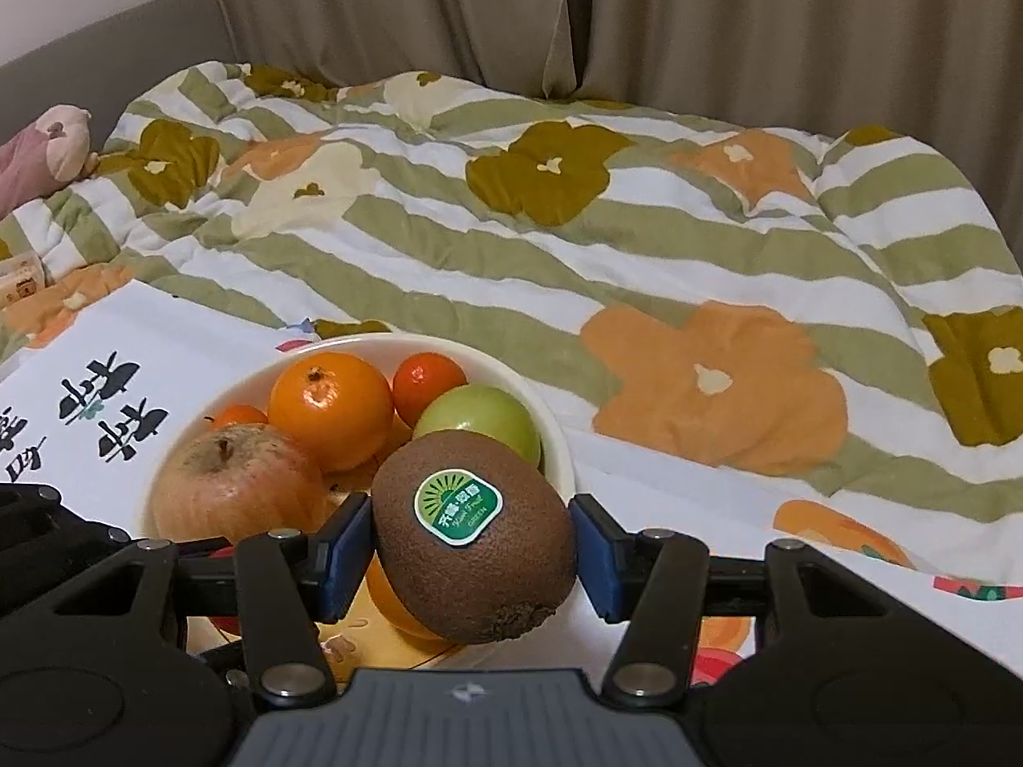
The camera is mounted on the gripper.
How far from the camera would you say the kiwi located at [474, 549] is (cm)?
~12.0 centimetres.
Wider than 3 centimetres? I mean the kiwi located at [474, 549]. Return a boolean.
True
